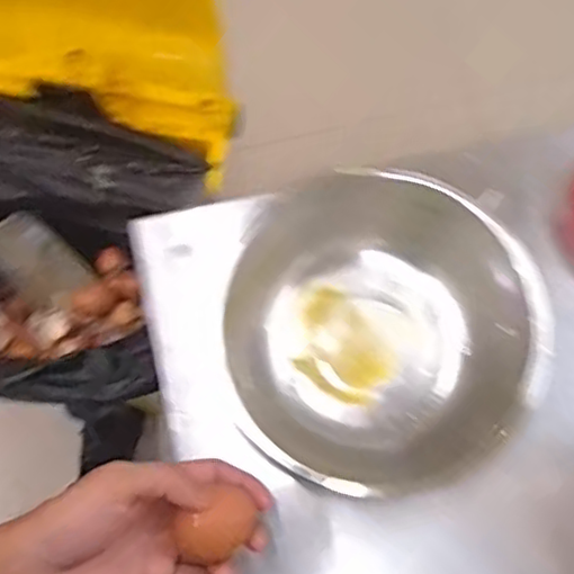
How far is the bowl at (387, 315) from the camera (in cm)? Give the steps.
Edge pixels: (222, 334), (552, 334)
Actual span: about 22.6 cm
Apparent span = 552 - 222 = 330 px
Focal length: about 740 px
Distance from the camera = focal length * actual span / apparent span = 740 * 22.6 / 330 = 50.7 cm
